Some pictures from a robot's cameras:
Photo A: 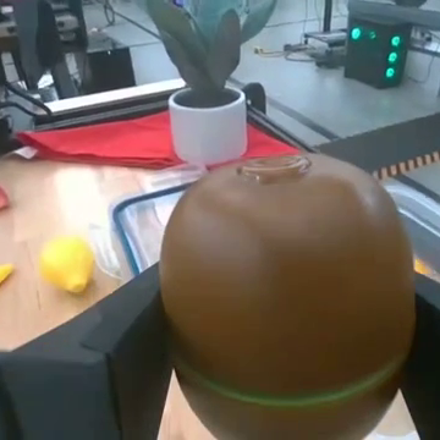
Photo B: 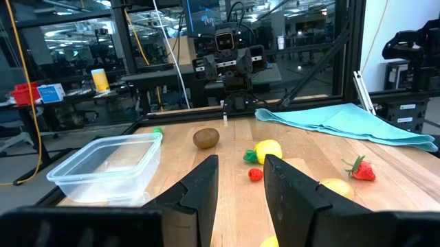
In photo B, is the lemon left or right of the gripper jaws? right
